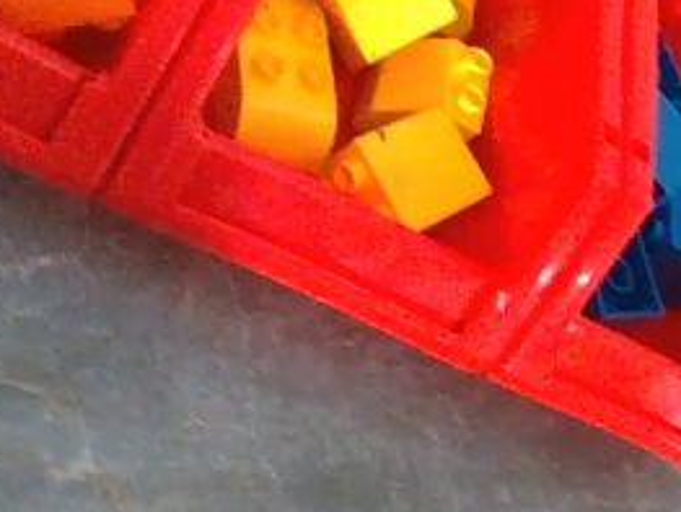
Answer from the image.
The distance between the lens and the point at <379, 71> is 331 mm.
By my estimate, the point at <539, 107> is 310 mm from the camera.
The range from the camera to the point at <441, 285> is 279 mm.
For the point at <110, 161> versus the point at <438, 345>, the deeper object is the point at <438, 345>.
